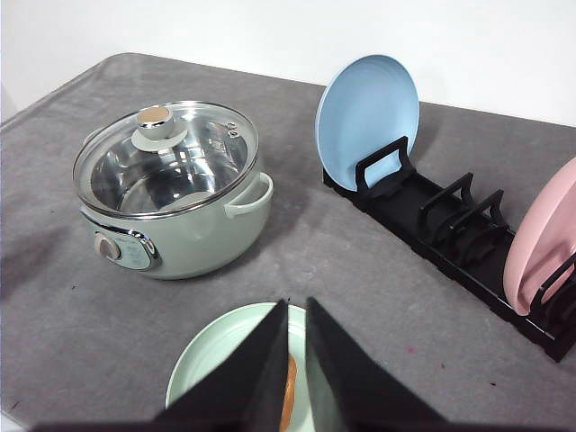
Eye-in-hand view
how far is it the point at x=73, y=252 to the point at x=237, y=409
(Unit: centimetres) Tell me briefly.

The Euclidean distance from the point at x=73, y=252 to the point at x=237, y=409 measures 62.5 centimetres.

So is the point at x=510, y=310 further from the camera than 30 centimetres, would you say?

Yes.

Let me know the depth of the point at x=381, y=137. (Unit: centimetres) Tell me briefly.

The camera sees the point at x=381, y=137 at a depth of 64.4 centimetres.

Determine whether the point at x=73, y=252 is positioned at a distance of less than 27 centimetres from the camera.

No.

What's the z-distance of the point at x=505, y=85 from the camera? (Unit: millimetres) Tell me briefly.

The estimated depth of the point at x=505, y=85 from the camera is 751 millimetres.

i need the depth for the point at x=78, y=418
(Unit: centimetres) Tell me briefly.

Seen from the camera, the point at x=78, y=418 lies at a depth of 44.0 centimetres.

